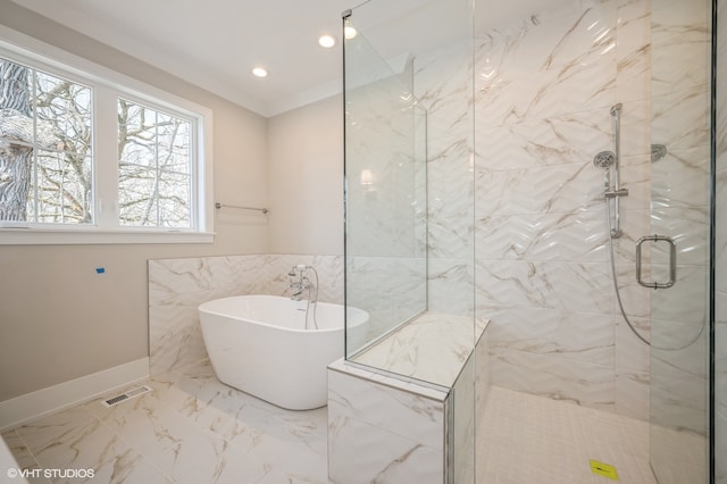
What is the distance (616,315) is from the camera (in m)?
1.76

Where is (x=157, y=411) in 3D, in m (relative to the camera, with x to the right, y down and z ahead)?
(-1.32, 1.09, 1.86)

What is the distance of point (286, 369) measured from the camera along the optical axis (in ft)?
6.05

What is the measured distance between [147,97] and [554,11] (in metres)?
3.04

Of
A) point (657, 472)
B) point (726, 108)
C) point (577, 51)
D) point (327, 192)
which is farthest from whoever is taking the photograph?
point (327, 192)

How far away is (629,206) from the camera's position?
5.62 feet

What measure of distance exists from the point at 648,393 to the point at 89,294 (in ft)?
11.8

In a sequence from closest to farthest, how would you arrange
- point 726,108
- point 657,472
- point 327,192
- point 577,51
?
point 726,108, point 657,472, point 577,51, point 327,192

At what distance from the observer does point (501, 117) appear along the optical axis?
6.82 ft

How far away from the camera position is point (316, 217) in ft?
9.82

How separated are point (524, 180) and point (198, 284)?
9.19 ft

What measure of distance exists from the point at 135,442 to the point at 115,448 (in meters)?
0.09

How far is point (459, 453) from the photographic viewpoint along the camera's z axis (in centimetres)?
121

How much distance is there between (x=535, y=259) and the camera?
77.8 inches

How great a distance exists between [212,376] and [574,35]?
3.56 metres

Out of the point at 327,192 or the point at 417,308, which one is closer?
the point at 417,308

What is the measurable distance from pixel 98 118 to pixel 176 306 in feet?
5.01

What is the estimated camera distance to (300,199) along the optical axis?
122 inches

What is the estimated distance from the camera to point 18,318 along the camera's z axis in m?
1.74

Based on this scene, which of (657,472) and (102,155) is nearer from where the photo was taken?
(657,472)

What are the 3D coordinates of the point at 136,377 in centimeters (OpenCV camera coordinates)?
(-175, 105, 224)

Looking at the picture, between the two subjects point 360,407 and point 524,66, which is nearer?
point 360,407

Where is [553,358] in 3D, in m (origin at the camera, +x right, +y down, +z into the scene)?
(1.27, 0.78, 1.94)
